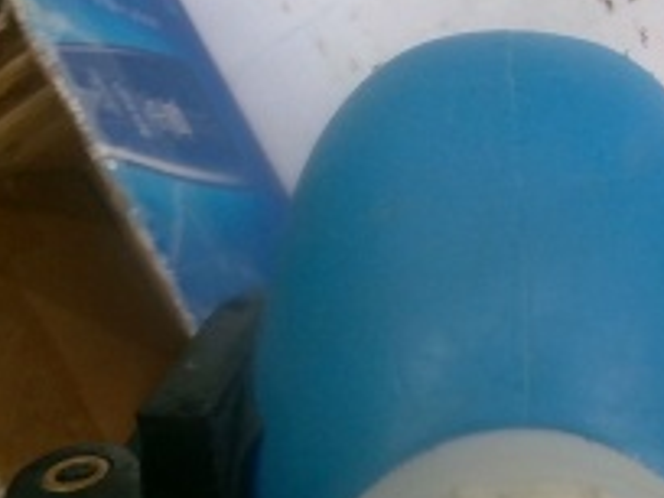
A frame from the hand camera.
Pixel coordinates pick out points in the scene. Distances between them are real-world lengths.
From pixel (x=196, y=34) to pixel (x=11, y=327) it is 17.4 centimetres.
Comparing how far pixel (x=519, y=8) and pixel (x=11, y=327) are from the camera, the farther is pixel (x=519, y=8).
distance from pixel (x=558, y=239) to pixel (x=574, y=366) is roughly 1.4 centimetres
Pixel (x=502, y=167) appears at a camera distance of 8.1 centimetres.
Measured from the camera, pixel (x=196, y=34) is 38.0 centimetres away.
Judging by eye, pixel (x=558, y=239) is 7.5 centimetres from the camera.
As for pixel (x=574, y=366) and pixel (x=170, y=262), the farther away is pixel (x=170, y=262).
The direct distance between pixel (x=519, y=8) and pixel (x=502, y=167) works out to 30.1 centimetres.
